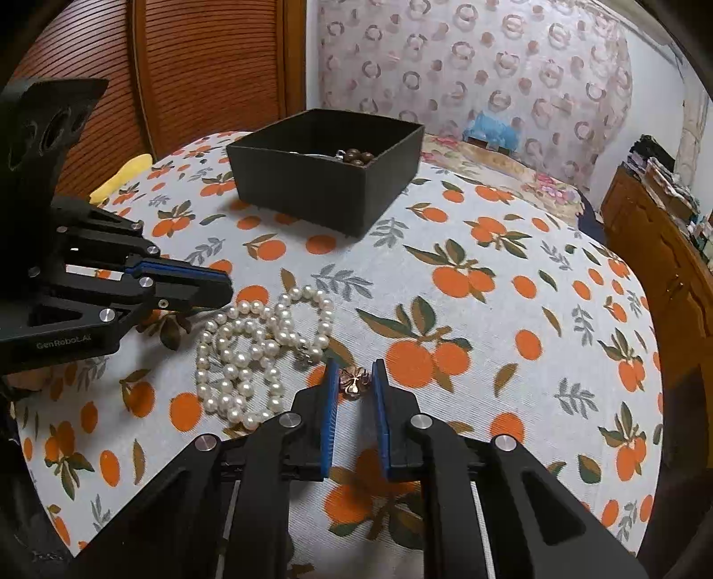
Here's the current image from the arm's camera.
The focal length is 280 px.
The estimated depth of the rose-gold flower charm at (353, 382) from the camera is 5.0 in.
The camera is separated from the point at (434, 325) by 5.9 in.
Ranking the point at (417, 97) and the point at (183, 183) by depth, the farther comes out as the point at (417, 97).
